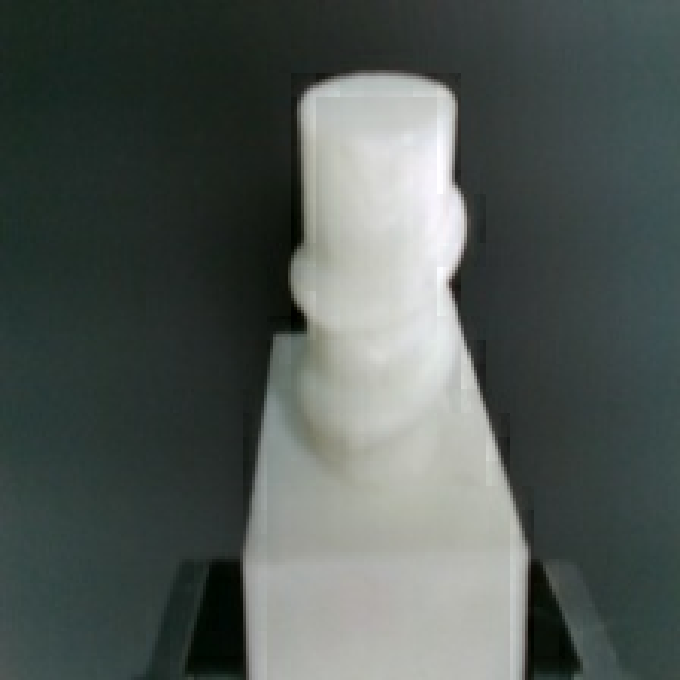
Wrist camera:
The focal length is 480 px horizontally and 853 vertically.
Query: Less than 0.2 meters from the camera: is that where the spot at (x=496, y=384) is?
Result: Yep.
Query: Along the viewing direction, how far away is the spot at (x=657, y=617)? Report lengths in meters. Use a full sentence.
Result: The z-distance from the camera to the spot at (x=657, y=617) is 0.104 meters.
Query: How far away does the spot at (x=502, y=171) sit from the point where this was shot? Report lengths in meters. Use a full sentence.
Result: From the look of it, the spot at (x=502, y=171) is 0.095 meters from the camera.
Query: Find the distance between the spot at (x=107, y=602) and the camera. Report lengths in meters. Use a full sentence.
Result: In camera coordinates, the spot at (x=107, y=602) has a depth of 0.109 meters.
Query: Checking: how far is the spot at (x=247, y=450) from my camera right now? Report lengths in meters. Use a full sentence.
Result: The spot at (x=247, y=450) appears at a camera distance of 0.104 meters.
